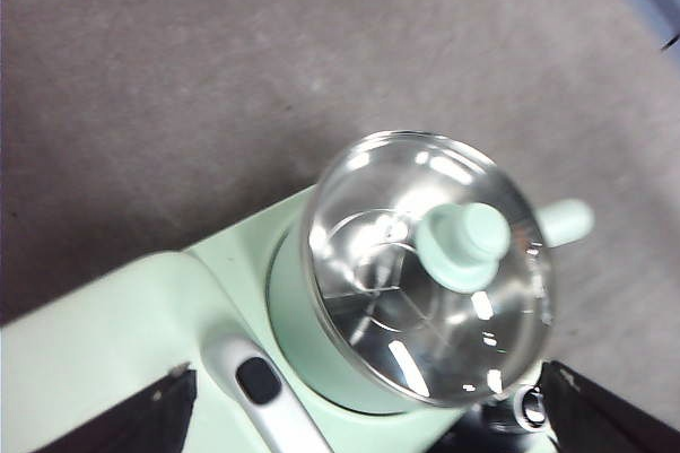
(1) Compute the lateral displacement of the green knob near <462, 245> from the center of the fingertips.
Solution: 0.043m right.
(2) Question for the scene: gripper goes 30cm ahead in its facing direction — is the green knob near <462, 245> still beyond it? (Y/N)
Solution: N
